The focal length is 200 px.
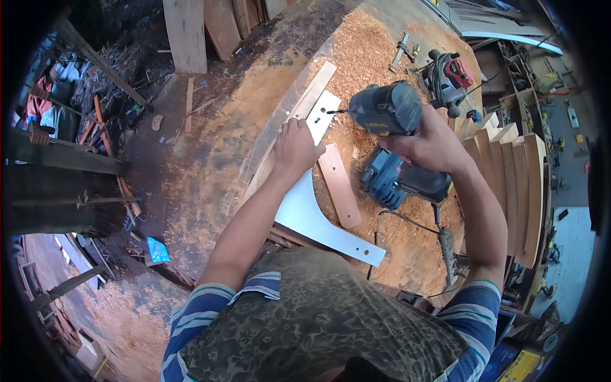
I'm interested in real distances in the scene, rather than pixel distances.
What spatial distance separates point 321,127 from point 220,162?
994 millimetres

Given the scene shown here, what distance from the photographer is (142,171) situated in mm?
1087

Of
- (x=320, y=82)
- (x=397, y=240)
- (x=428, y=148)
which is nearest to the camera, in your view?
(x=428, y=148)

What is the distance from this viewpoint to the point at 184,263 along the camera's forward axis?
1.183m

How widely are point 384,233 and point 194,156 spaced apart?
1240 millimetres

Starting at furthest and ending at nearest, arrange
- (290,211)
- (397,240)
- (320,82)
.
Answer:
(397,240) → (320,82) → (290,211)

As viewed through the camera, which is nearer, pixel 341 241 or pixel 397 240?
pixel 341 241

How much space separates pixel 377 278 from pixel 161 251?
4.735 ft

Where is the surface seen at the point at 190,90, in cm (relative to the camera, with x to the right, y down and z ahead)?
(-87.3, -73.5, 116.3)

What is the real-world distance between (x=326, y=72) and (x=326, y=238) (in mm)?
466

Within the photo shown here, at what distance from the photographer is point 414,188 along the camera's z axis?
12.57 inches

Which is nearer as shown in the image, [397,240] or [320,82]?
[320,82]

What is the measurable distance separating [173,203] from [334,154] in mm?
1207

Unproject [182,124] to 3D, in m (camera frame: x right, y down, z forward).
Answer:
(-0.888, -0.450, 1.159)

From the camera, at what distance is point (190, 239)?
1.195 metres

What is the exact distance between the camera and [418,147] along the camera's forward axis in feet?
0.691

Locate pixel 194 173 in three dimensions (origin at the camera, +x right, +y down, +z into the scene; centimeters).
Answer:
(-76.2, -9.5, 118.7)

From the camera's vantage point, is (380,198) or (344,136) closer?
(380,198)

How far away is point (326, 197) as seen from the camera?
0.515 metres

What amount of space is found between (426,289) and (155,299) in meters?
1.928

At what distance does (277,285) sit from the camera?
262 millimetres

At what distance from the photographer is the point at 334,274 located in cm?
32.9

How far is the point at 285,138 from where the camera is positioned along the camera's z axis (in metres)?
0.405
